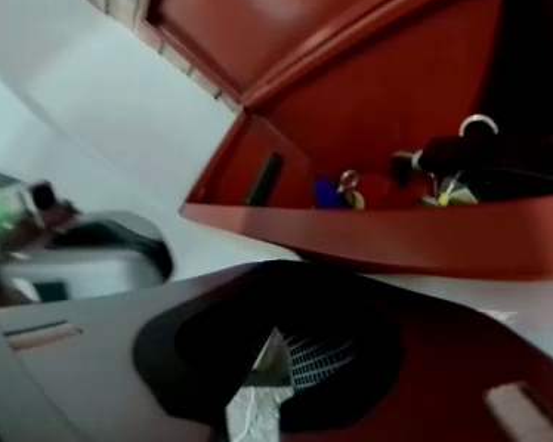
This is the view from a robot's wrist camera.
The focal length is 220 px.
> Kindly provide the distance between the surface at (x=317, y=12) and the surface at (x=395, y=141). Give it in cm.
16.3cm
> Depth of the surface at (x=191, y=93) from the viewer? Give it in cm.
29.8cm
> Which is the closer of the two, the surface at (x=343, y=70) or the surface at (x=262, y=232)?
The surface at (x=262, y=232)
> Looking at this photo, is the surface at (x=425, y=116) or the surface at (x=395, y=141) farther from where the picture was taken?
The surface at (x=395, y=141)
